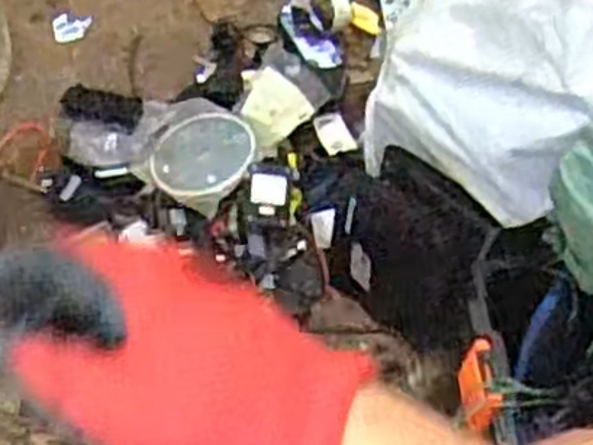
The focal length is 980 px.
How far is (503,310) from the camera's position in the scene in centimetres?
81.1

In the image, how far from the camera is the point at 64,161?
1048 millimetres

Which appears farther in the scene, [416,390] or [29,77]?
[29,77]

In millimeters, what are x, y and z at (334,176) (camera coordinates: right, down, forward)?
(38, -47, 1019)

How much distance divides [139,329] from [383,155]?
633 mm

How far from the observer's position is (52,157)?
109.4cm

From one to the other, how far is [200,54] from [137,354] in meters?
0.909

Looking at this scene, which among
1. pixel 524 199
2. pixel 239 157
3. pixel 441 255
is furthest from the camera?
pixel 239 157

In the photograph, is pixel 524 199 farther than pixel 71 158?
No

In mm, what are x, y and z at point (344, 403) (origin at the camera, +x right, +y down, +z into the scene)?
(15, 57, 312)

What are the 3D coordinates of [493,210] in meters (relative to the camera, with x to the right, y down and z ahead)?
(0.158, -0.009, 0.821)

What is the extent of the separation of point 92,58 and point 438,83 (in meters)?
0.509

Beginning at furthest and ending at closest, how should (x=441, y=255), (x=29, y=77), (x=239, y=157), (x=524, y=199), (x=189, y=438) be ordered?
1. (x=29, y=77)
2. (x=239, y=157)
3. (x=441, y=255)
4. (x=524, y=199)
5. (x=189, y=438)

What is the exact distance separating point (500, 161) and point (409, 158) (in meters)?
0.133

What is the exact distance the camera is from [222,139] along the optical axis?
41.46 inches

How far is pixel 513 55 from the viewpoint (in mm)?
725

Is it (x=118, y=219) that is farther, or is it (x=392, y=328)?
(x=118, y=219)

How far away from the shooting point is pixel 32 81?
1.140 m

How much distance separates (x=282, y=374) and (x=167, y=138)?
81.1 cm

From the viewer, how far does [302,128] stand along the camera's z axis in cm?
108.2

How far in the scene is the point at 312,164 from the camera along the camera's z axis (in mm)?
1043

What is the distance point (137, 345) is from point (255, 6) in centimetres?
99.5

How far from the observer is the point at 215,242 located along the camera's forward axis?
1.020 m
